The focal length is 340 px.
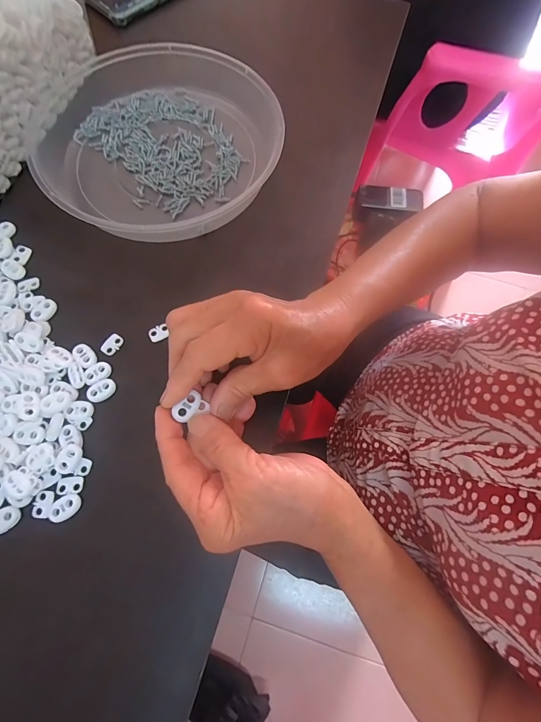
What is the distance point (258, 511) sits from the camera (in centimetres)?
18.3

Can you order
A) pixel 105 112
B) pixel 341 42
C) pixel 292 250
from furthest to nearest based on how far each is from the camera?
pixel 341 42 > pixel 105 112 > pixel 292 250

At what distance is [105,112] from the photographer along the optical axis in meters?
0.368

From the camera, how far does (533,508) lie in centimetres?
18.6

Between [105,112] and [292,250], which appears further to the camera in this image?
[105,112]

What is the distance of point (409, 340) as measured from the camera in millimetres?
362

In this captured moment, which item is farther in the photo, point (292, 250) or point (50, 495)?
point (292, 250)

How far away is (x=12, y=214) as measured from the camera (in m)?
0.326

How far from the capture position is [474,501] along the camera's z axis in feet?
0.700

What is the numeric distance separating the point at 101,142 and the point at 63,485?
34.1 centimetres

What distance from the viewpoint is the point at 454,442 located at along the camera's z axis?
24.1 centimetres

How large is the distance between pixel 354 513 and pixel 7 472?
24.7 cm

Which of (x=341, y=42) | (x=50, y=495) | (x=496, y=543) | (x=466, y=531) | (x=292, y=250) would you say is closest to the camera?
(x=496, y=543)

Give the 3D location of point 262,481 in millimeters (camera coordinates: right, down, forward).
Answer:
(-5, 66, 184)

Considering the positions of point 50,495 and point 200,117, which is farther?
point 200,117

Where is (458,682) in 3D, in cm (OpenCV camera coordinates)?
(11.9, 20.4, 21.3)

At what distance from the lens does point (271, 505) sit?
0.600 feet

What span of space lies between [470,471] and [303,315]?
5.98 inches

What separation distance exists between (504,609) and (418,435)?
11.8 cm

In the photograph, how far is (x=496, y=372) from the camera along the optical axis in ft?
0.735

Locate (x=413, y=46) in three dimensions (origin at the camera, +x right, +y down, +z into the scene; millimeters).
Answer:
(288, -631, 674)

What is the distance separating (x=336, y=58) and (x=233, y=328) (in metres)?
0.419

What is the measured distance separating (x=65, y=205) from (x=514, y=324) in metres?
0.363
